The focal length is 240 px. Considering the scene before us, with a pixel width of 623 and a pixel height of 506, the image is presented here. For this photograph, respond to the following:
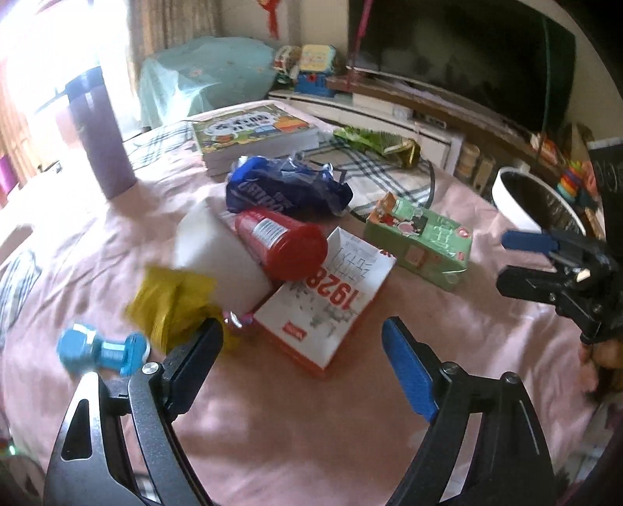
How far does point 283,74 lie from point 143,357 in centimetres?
170.1

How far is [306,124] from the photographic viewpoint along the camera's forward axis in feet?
0.992

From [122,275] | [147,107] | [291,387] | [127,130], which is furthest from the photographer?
[127,130]

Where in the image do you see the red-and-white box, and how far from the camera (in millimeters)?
(327, 308), 128 millimeters

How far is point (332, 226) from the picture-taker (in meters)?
0.207

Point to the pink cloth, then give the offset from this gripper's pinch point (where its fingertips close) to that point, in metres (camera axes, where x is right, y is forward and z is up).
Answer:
(304, 440), offset (0.003, -0.028, -0.066)

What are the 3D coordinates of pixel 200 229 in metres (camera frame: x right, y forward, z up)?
(-0.057, 0.130, 0.015)

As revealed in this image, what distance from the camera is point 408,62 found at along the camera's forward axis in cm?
84.3

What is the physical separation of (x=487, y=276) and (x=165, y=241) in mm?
295

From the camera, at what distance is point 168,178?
0.274 meters

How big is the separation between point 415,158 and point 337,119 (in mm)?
1072

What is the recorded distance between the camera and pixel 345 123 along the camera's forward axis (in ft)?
3.708

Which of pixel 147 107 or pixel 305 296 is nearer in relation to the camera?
pixel 305 296

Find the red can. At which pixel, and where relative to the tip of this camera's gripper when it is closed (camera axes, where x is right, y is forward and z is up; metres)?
(280, 243), offset (-0.009, -0.012, 0.041)

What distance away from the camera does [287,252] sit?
0.396 feet

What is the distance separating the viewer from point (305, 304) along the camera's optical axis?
12.9cm

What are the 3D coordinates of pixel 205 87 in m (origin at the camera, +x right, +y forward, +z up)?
(-0.543, 1.063, 0.973)

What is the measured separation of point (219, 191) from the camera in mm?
243

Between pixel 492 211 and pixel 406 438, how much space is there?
9.96 inches

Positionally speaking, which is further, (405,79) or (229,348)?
(405,79)
